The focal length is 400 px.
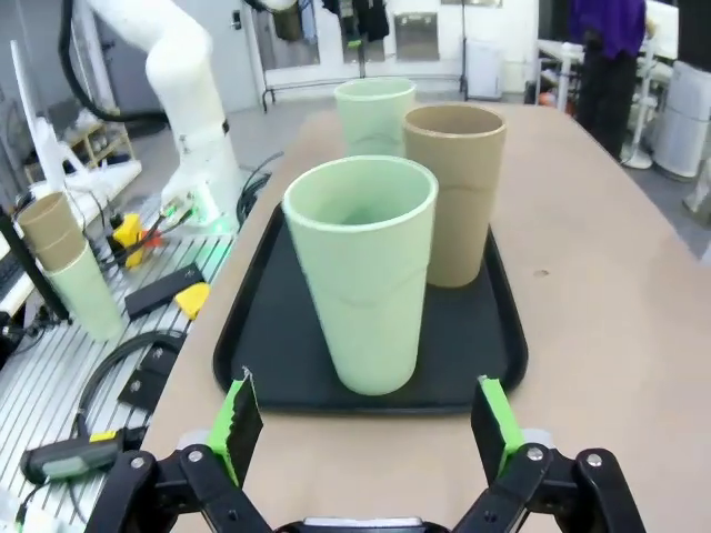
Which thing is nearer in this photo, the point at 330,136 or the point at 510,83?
the point at 330,136

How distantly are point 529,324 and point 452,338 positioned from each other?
7.6 centimetres

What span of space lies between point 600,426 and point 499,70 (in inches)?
158.31

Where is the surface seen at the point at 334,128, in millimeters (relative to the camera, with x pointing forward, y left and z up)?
(776, 53, 301)

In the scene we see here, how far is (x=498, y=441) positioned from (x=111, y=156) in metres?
3.744

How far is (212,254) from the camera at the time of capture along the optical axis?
726 mm

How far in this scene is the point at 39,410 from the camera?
1.525 ft

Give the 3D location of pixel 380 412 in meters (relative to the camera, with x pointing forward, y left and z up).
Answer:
(0.285, -0.014, -0.099)

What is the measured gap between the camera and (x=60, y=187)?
71.9 centimetres

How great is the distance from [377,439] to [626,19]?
6.962 feet

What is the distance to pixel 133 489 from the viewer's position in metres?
0.077

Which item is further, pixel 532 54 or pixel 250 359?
pixel 532 54

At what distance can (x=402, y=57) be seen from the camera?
3586 mm

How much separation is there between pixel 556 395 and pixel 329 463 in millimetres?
181

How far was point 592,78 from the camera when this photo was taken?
5.662 feet

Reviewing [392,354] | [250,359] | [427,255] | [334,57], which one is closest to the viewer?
[427,255]

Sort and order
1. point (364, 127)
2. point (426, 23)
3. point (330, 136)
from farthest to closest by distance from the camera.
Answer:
1. point (426, 23)
2. point (330, 136)
3. point (364, 127)

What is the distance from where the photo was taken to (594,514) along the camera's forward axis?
0.238ft

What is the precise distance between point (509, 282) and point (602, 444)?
0.189m

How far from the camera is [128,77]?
11.809 ft

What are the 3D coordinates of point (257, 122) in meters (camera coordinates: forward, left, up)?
(3.605, 1.000, 1.488)

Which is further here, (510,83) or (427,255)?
(510,83)

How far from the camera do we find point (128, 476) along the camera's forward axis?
0.267 feet
